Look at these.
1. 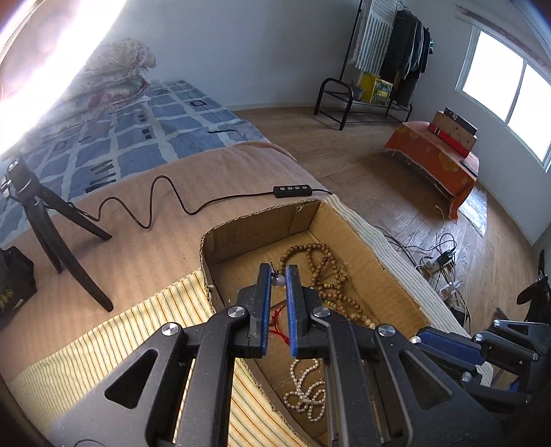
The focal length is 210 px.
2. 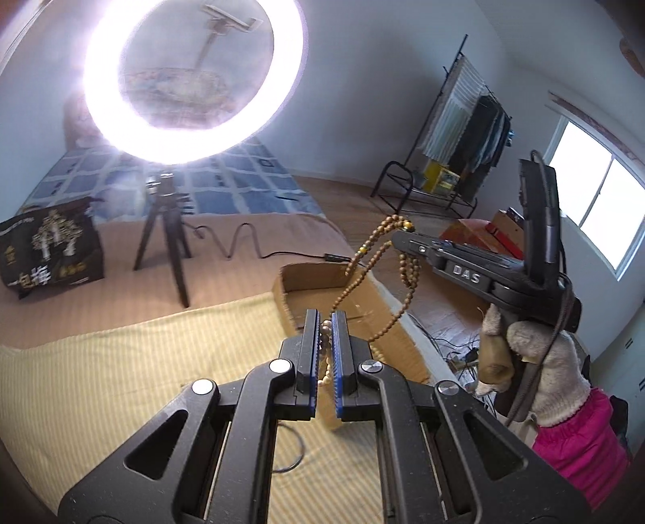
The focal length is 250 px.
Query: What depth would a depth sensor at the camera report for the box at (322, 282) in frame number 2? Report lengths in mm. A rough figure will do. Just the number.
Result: 465
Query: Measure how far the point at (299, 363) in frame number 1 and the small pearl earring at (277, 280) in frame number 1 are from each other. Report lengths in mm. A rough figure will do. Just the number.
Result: 132
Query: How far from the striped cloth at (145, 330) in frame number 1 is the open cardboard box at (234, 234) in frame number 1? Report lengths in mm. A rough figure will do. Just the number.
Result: 157
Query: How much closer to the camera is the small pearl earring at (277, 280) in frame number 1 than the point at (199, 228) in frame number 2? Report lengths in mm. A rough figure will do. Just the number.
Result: 372
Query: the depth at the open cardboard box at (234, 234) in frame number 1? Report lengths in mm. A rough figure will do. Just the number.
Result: 236
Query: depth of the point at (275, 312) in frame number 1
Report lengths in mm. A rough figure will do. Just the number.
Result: 222
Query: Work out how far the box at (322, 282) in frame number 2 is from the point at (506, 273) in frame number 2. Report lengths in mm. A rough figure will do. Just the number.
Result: 361
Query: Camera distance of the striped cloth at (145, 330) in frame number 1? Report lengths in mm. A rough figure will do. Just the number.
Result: 179
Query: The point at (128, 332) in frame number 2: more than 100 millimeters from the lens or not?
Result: yes
